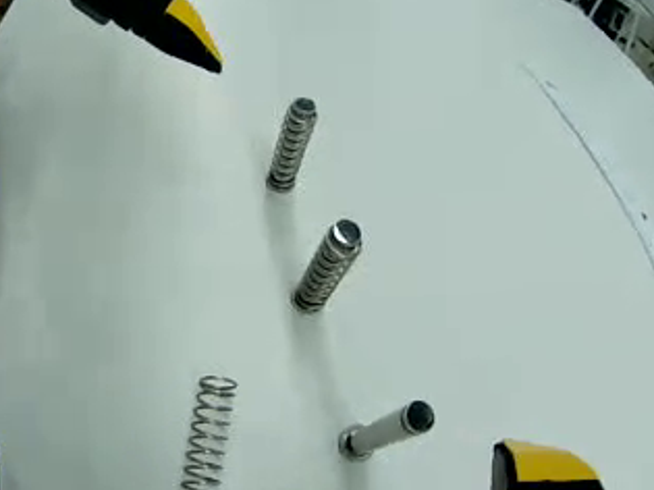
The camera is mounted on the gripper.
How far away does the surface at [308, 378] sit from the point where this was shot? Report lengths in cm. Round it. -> 20 cm
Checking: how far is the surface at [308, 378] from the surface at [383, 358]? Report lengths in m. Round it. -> 0.04 m
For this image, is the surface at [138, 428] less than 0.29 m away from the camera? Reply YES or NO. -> YES
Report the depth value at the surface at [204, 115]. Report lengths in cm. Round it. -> 27 cm
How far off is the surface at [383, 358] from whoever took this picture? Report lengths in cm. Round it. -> 21 cm
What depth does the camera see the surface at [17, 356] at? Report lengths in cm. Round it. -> 16 cm
